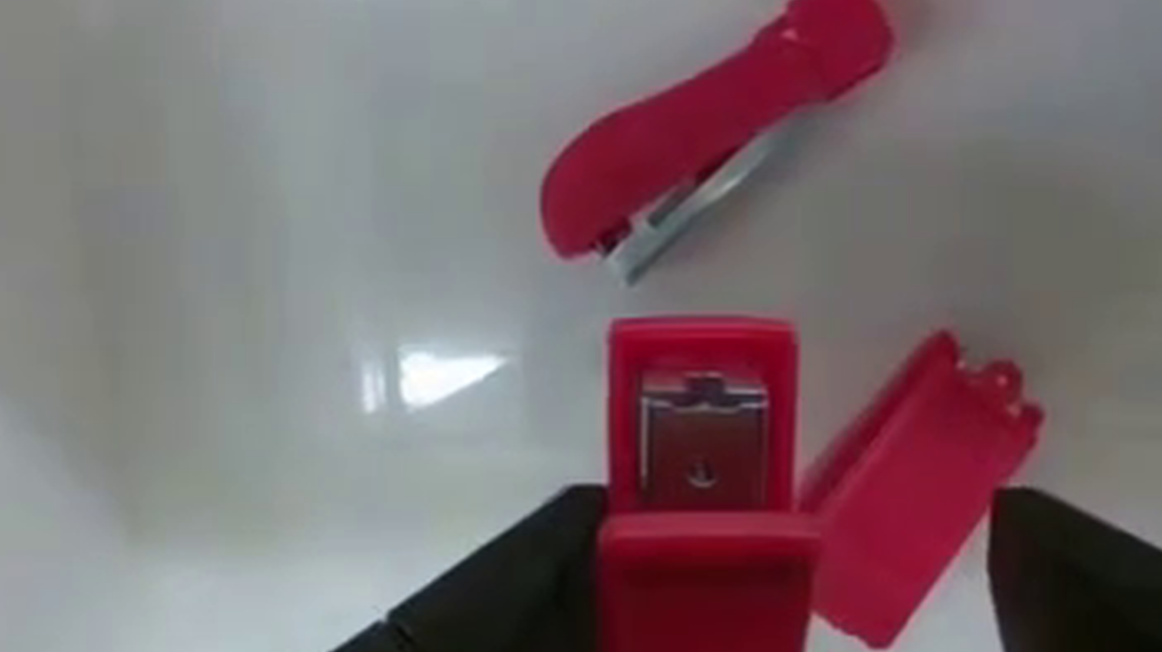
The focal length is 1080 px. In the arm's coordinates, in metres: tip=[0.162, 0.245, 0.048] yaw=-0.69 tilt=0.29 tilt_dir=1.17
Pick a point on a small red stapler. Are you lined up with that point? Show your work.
Small red stapler: pixel (696, 541)
Spot straight below the gripper: (800, 553)
Gap right in the picture ~ -0.009 m
Gap up in the picture ~ 0.005 m
Picture right, in the arm's axes = (cos(yaw), sin(yaw)) = (cos(-0.69), sin(-0.69)) = (0.771, -0.637)
Picture up, in the arm's axes = (-sin(yaw), cos(yaw)) = (0.637, 0.771)
Move = gap right * picture right + gap up * picture up = -0.009 * (0.771, -0.637) + 0.005 * (0.637, 0.771) = (-0.004, 0.010) m
New position = tip + move = (0.162, 0.245) + (-0.004, 0.010) = (0.158, 0.255) m
Length of the move = sqrt((-0.004)**2 + 0.010**2) = 0.011 m
Lined up (within 0.02 m)? 0.011 < 0.02, so yes
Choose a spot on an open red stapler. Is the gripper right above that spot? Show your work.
Open red stapler: pixel (633, 594)
Spot straight below the gripper: (800, 553)
Gap right in the picture ~ -0.015 m
Gap up in the picture ~ 0.001 m
Picture right, in the arm's axes = (cos(yaw), sin(yaw)) = (cos(-0.69), sin(-0.69)) = (0.771, -0.637)
Picture up, in the arm's axes = (-sin(yaw), cos(yaw)) = (0.637, 0.771)
Move = gap right * picture right + gap up * picture up = -0.015 * (0.771, -0.637) + 0.001 * (0.637, 0.771) = (-0.011, 0.010) m
New position = tip + move = (0.162, 0.245) + (-0.011, 0.010) = (0.151, 0.255) m
Length of the move = sqrt((-0.011)**2 + 0.010**2) = 0.015 m
Lined up (within 0.02 m)? 0.015 < 0.02, so yes
